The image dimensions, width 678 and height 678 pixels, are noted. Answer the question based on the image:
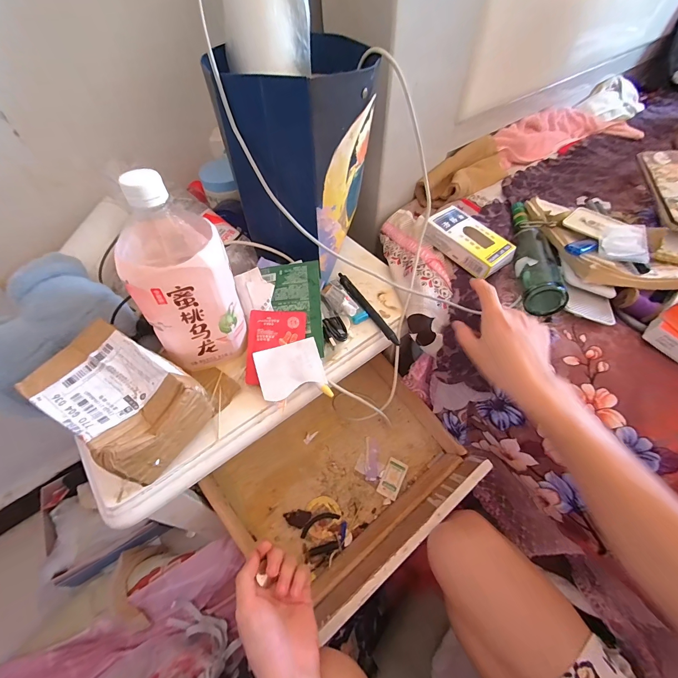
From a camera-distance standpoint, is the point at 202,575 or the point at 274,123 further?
the point at 202,575

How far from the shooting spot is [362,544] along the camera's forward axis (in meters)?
0.48

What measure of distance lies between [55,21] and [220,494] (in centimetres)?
61.3

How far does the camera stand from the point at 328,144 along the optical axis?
335mm

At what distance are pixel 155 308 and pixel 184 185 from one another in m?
0.29

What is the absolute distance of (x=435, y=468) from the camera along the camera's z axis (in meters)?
0.52

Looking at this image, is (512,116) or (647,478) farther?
(512,116)

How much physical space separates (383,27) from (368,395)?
20.07 inches

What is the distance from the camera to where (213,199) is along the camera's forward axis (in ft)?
1.61

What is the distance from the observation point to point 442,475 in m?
0.50

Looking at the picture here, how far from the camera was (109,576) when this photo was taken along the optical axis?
0.61 metres

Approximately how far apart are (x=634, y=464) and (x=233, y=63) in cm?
59.3

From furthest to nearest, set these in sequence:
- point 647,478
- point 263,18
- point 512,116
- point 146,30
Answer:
1. point 512,116
2. point 146,30
3. point 263,18
4. point 647,478

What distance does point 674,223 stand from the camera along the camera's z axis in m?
0.46

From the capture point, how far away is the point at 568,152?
28.77 inches

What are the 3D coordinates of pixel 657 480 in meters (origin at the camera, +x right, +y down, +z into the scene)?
(0.284, 0.126, 0.293)

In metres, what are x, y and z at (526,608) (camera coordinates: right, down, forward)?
(0.200, 0.287, 0.351)

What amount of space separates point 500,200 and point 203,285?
0.54 m

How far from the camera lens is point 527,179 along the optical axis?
632 millimetres

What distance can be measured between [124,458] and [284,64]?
43.3 cm

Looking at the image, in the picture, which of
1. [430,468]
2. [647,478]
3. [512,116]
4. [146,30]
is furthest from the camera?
[512,116]

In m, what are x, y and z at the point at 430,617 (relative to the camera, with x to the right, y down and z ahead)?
(0.155, 0.473, 0.559)

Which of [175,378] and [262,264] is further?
[262,264]
